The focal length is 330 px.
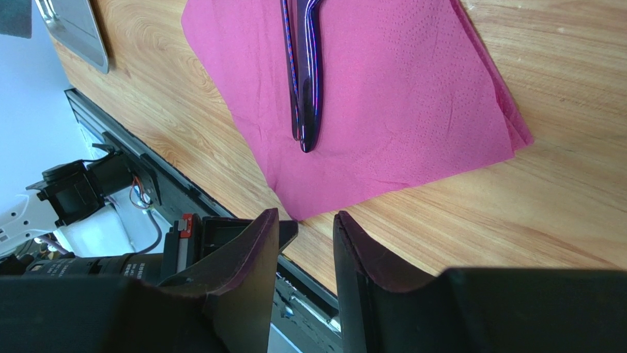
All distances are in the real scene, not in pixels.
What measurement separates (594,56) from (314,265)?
10.04 inches

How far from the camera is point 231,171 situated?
0.348 metres

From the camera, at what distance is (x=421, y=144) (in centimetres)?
17.9

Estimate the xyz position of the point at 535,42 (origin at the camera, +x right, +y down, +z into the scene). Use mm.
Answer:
(85, -51, 128)

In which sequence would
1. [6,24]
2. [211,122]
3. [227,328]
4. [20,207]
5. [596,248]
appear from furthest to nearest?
[20,207] → [211,122] → [6,24] → [596,248] → [227,328]

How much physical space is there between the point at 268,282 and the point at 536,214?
131 mm

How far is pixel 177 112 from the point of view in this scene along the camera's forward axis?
1.238 ft

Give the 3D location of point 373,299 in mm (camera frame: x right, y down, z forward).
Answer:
(8, 17, 47)

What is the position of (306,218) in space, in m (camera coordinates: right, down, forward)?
(-0.006, 0.036, 0.290)

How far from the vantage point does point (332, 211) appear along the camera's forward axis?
261 mm

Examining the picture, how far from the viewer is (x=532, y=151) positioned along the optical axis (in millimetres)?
146

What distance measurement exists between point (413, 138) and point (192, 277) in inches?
5.54

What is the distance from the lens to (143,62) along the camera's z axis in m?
0.379

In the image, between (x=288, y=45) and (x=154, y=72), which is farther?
(x=154, y=72)

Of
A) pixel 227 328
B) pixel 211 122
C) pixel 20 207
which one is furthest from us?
pixel 20 207

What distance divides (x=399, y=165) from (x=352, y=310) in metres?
0.135

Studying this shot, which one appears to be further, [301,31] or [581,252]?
[301,31]

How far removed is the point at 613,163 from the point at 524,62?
51 mm

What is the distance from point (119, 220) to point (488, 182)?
1.035 m

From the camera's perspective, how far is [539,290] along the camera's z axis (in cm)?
3.3

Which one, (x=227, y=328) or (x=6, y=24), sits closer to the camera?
(x=227, y=328)

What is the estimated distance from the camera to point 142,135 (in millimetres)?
498

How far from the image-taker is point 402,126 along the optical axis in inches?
7.19
